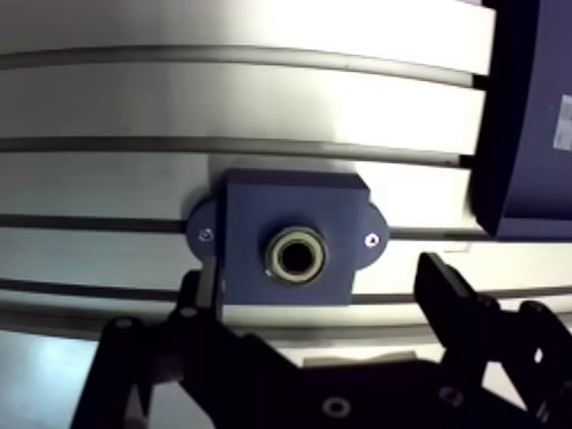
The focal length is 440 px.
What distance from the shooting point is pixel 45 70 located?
20.2 cm

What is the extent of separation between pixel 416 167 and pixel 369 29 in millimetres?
85

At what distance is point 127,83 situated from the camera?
213mm

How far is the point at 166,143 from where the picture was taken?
235mm

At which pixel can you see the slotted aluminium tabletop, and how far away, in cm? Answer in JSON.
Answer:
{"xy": [105, 113], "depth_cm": 21.8}

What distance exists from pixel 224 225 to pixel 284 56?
98mm

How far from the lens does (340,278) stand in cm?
24.9

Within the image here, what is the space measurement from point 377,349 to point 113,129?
225 mm

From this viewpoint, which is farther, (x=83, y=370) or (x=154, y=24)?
(x=83, y=370)

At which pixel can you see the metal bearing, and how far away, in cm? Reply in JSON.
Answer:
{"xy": [296, 253], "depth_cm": 23.7}

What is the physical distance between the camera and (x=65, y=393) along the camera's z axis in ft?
0.932

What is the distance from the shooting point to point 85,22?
0.195m

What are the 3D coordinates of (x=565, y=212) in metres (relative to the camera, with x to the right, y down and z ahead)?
(0.204, -0.002, 0.271)

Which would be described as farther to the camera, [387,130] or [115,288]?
[115,288]

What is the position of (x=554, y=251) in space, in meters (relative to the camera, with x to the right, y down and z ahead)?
(0.209, 0.028, 0.293)

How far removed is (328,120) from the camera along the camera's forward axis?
234 millimetres

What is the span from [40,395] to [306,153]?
272mm

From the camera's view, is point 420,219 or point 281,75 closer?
point 281,75

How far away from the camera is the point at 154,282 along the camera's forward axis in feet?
0.870
